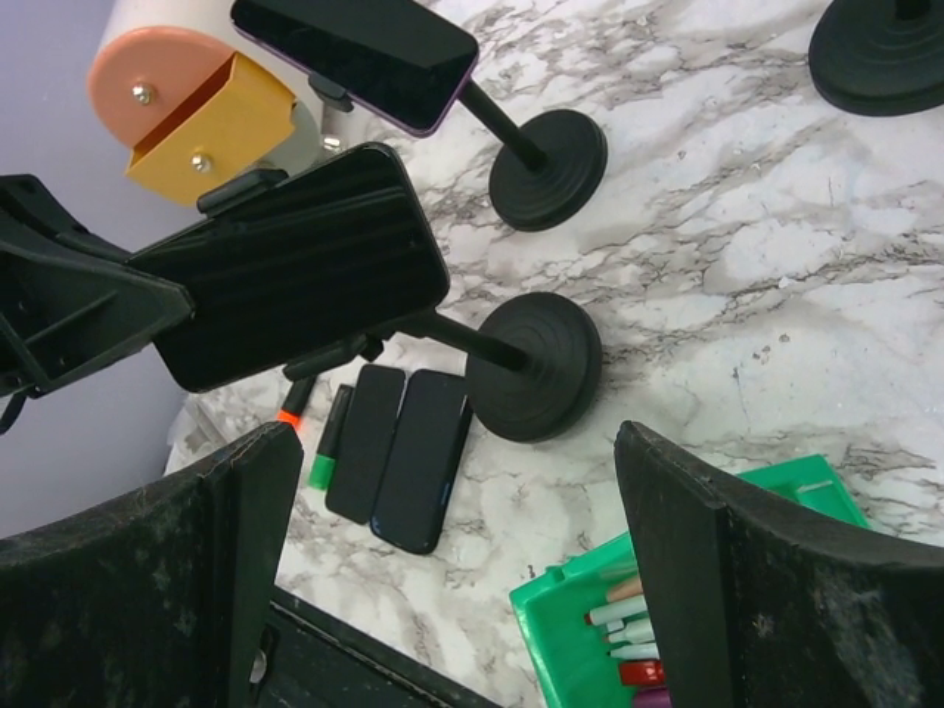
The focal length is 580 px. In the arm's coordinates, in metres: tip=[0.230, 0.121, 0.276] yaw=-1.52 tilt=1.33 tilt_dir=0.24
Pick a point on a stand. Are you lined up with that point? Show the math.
Stand: at (536, 353)
Where the gripper would land if lowered vertically: (731, 525)
Gap right in the image ≈ -0.110 m
Gap up in the image ≈ 0.131 m
Image right, in the arm's axes = (cos(yaw), sin(yaw)) = (cos(-1.52), sin(-1.52)) = (0.051, -0.999)
Image up, in the arm's axes = (-sin(yaw), cos(yaw)) = (0.999, 0.051)
Move = gap right · image right + gap up · image up = -0.110 · (0.051, -0.999) + 0.131 · (0.999, 0.051) = (0.125, 0.117) m
Goal = tip + move = (0.230, 0.121) + (0.125, 0.117) = (0.355, 0.238) m
Distance to move = √(0.125² + 0.117²) = 0.171 m
Lined up (within 0.02 m)? 0.171 ≥ 0.02, so no
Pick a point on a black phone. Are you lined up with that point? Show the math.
Black phone: at (329, 257)
Where the gripper would land if lowered vertically: (731, 525)
Gap right in the image ≈ -0.080 m
Gap up in the image ≈ 0.093 m
Image right, in the arm's axes = (cos(yaw), sin(yaw)) = (cos(-1.52), sin(-1.52)) = (0.051, -0.999)
Image up, in the arm's axes = (-sin(yaw), cos(yaw)) = (0.999, 0.051)
Move = gap right · image right + gap up · image up = -0.080 · (0.051, -0.999) + 0.093 · (0.999, 0.051) = (0.089, 0.085) m
Goal = tip + move = (0.230, 0.121) + (0.089, 0.085) = (0.319, 0.206) m
Distance to move = √(0.089² + 0.085²) = 0.123 m
Lined up (within 0.02 m)? 0.123 ≥ 0.02, so no
